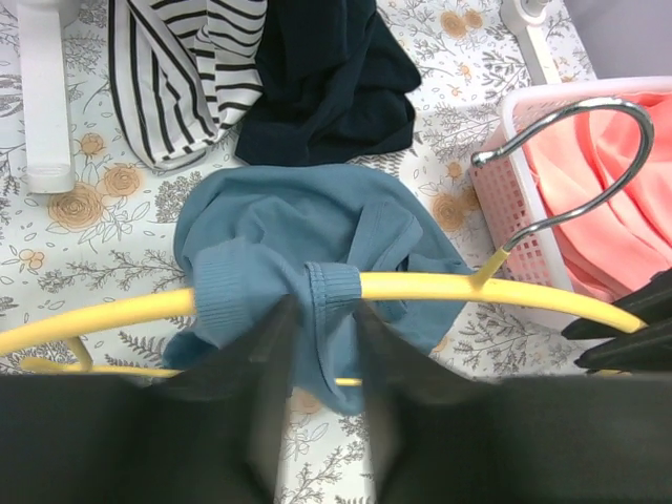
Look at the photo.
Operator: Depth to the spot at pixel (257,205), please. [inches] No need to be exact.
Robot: 14 inches, roughly.
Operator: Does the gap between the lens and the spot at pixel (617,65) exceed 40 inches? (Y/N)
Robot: N.
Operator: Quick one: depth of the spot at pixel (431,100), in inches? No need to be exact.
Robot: Around 19 inches.
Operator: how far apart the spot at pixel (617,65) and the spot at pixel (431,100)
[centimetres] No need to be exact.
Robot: Just about 39 centimetres.
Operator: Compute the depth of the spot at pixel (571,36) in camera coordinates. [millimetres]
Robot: Somewhere near 627 millimetres.
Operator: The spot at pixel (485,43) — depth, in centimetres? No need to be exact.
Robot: Roughly 55 centimetres.
